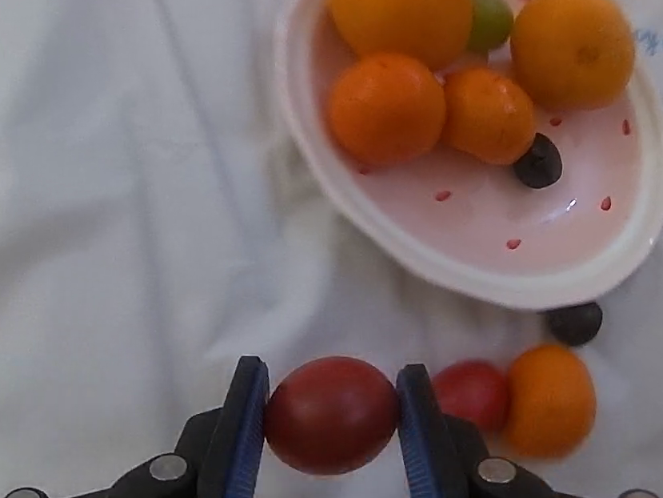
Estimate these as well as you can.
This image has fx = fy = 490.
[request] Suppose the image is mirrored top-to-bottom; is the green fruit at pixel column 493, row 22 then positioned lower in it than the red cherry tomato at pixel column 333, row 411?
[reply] yes
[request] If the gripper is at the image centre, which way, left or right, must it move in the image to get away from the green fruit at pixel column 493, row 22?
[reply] left
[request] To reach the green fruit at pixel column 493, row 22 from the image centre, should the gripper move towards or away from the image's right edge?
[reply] towards
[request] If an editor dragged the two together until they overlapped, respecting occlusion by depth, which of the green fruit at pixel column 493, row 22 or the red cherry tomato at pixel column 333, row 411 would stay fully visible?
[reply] the red cherry tomato
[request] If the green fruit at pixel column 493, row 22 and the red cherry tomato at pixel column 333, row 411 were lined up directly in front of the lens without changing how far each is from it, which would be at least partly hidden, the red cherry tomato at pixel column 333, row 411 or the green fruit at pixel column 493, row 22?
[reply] the green fruit
